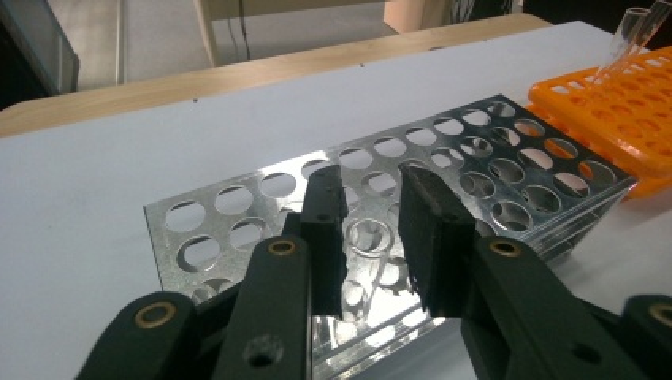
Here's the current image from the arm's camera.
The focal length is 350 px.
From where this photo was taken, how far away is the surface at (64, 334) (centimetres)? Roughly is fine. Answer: 19 centimetres
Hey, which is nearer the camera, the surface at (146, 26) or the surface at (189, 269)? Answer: the surface at (189, 269)
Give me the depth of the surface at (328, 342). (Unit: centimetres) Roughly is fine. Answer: 11 centimetres
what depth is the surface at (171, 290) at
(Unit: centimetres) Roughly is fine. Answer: 13 centimetres
